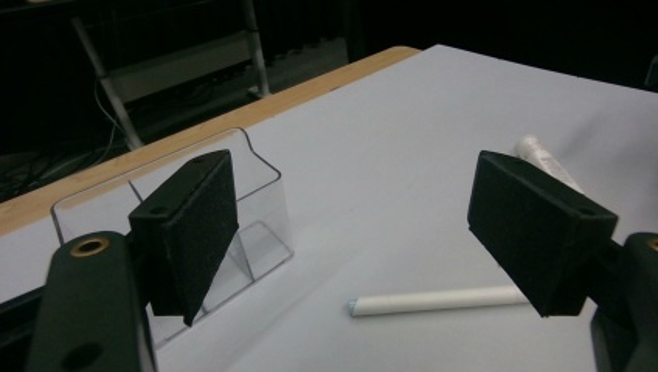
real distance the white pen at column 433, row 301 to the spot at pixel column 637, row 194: 24.7 cm.
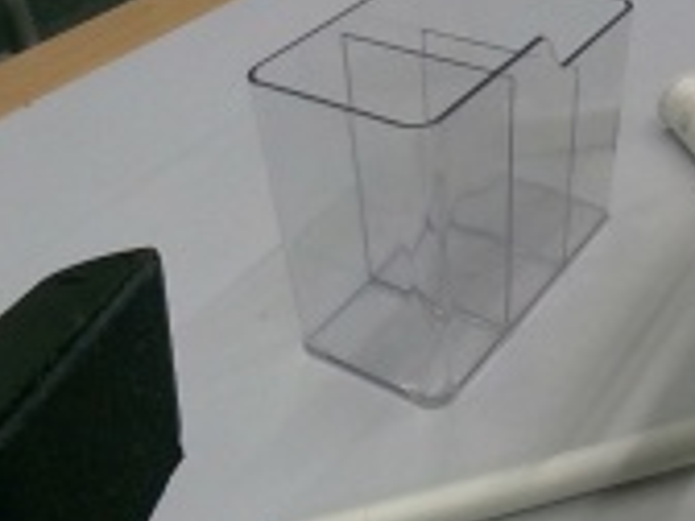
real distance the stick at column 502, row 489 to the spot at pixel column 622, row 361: 7.4 cm.
